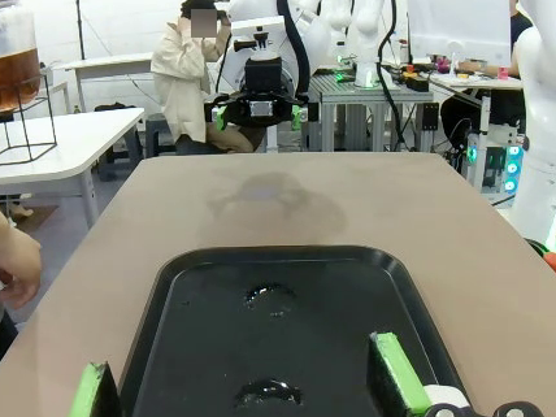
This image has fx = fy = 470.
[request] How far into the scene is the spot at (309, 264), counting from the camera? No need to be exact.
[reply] That's 53 cm.
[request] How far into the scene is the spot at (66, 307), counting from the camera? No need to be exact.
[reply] That's 45 cm.
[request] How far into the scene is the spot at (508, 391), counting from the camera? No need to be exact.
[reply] That's 34 cm.
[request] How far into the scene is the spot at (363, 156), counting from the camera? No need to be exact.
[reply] That's 89 cm.
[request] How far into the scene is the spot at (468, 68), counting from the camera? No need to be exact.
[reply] That's 241 cm.
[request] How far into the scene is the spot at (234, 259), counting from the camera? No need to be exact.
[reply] That's 53 cm.
